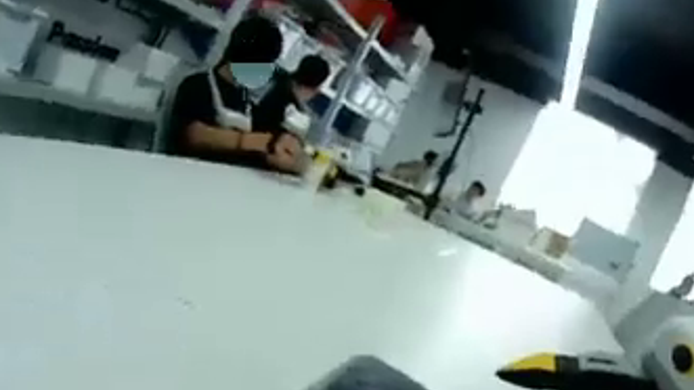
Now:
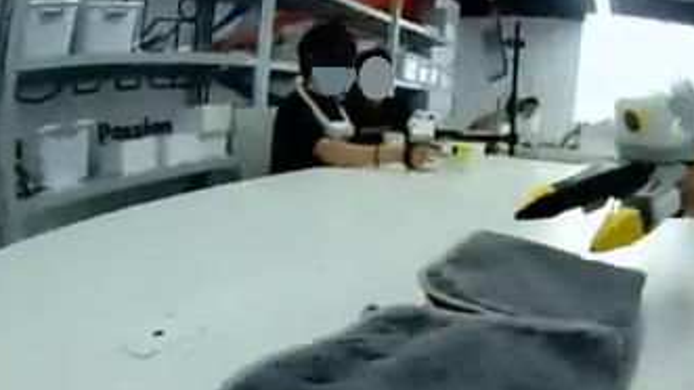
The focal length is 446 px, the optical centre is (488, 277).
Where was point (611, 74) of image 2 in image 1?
[549, 167]
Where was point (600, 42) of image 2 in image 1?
[551, 133]
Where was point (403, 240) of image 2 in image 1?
[302, 259]
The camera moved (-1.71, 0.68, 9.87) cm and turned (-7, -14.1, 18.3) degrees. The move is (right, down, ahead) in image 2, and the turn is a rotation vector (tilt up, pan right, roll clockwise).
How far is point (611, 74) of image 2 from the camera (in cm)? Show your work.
Match in image 1: (549, 167)
Lens distortion: too large to triangulate
Estimated depth ≈ 558.9 cm
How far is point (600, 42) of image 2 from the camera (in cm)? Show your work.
Match in image 1: (551, 133)
Lens distortion: too large to triangulate
Estimated depth ≈ 551.9 cm
